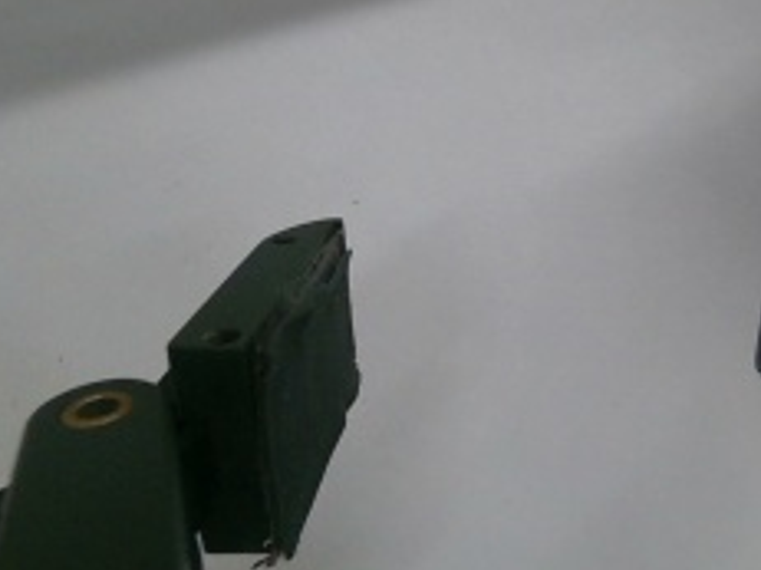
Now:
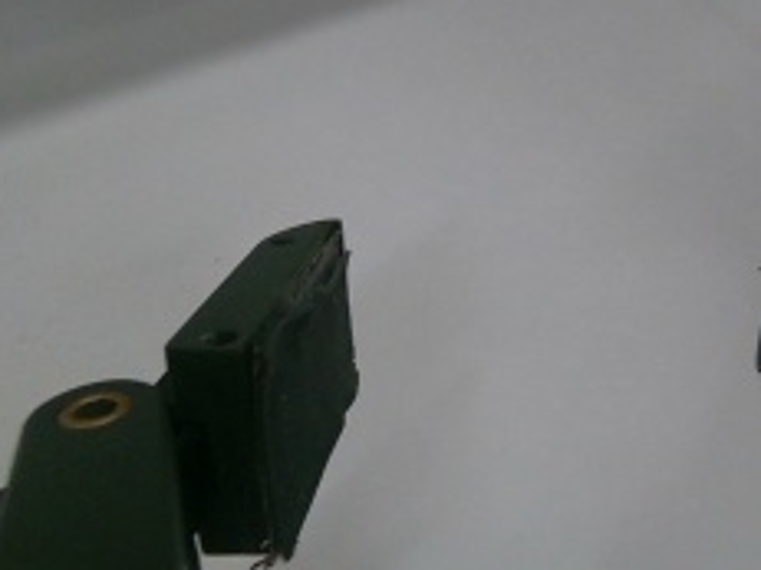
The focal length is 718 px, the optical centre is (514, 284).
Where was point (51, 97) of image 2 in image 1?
[198, 32]
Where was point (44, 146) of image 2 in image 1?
[195, 78]
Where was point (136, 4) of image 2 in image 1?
out of view
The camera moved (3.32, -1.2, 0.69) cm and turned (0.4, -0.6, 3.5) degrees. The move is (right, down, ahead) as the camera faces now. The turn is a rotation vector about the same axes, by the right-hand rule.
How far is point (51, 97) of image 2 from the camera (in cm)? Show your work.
Match in image 1: (198, 32)
Lens distortion: small
With the camera's turn undone = (198, 32) rotated by (-0.4, 0.6, -3.5) degrees = (193, 58)
Parallax in x = 193 − 51 = 142 px
Pixels from centre = 193 − 514 = -321 px
Depth = (focal length × move right − pixels from centre × move ahead) / parallax = (718 × 3.32 − (-321) × 0.69) / 142 = (2383.76 − (-221.49)) / 142 = 2605.25 / 142 = 18.3 cm
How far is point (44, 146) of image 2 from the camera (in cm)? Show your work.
Match in image 1: (195, 78)
Lens distortion: small
With the camera's turn undone = (195, 78) rotated by (-0.4, 0.6, -3.5) degrees = (193, 104)
Parallax in x = 193 − 44 = 149 px
Pixels from centre = 193 − 514 = -321 px
Depth = (focal length × move right − pixels from centre × move ahead) / parallax = (718 × 3.32 − (-321) × 0.69) / 149 = (2383.76 − (-221.49)) / 149 = 2605.25 / 149 = 17.5 cm
